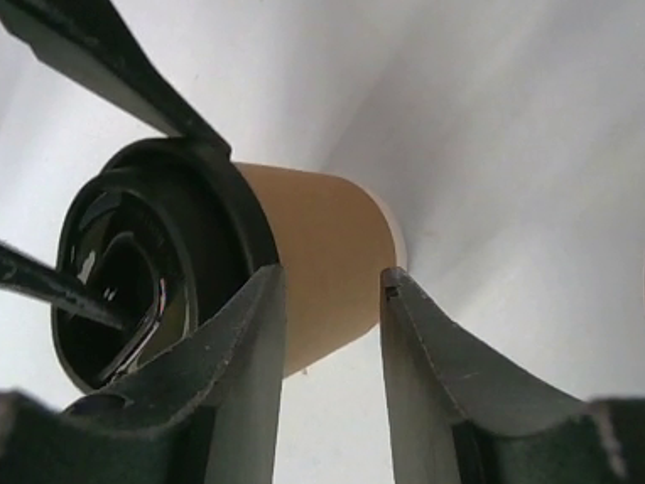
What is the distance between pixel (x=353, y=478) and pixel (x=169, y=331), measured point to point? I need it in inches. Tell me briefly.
The straight-line distance between pixel (x=353, y=478) and pixel (x=169, y=331) is 5.0 in.
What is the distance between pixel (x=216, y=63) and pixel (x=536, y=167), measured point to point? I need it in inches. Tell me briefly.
The straight-line distance between pixel (x=216, y=63) and pixel (x=536, y=167) is 6.4 in.
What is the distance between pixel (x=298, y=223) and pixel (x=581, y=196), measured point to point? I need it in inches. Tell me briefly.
The straight-line distance between pixel (x=298, y=223) and pixel (x=581, y=196) is 3.5 in.
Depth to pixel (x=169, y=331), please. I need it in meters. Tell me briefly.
Pixel (x=169, y=331) sits 0.180 m from the camera.
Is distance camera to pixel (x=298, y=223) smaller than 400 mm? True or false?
True.
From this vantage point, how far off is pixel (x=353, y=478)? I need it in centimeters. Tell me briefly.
Pixel (x=353, y=478) appears at a camera distance of 27.1 cm.
